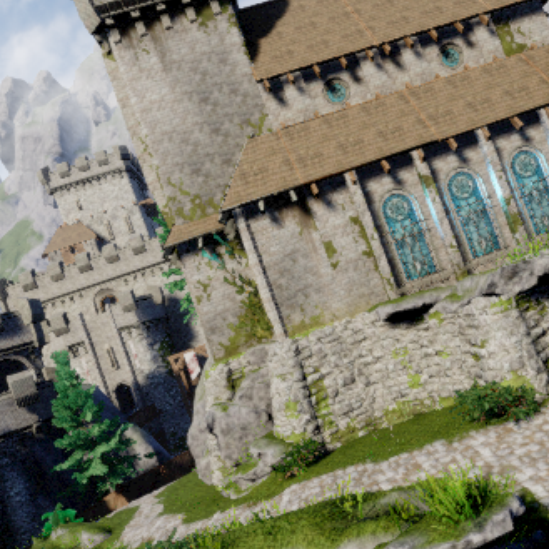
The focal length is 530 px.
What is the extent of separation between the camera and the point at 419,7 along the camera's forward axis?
26.7 meters

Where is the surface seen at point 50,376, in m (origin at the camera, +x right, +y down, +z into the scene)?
(-15.87, 7.43, 40.53)

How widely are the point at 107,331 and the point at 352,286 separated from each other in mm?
40544

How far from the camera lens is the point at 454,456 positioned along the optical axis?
13.8 meters

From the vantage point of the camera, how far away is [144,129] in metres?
25.8

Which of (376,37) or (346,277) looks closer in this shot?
(346,277)

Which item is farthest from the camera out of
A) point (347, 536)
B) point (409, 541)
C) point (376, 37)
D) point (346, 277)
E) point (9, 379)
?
point (9, 379)

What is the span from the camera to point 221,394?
23.4m

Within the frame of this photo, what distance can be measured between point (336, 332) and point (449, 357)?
183 inches

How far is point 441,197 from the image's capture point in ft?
72.5

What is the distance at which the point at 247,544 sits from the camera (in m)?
10.9

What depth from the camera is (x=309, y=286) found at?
21.8 metres

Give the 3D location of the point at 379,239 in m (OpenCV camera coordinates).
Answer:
(4.38, -1.42, 21.57)

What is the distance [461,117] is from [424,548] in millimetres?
19124

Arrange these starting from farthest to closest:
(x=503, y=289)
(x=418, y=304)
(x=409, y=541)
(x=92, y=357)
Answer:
(x=92, y=357) → (x=418, y=304) → (x=503, y=289) → (x=409, y=541)

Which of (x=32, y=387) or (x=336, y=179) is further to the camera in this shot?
(x=32, y=387)

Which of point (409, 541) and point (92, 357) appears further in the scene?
point (92, 357)

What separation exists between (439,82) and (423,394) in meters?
14.2

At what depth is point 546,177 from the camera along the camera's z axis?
21.9m

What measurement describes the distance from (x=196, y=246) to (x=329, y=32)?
12.5 meters

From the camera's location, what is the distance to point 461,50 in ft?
85.5

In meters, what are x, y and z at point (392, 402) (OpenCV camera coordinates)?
(4.62, 4.95, 19.97)

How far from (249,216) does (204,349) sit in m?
37.3
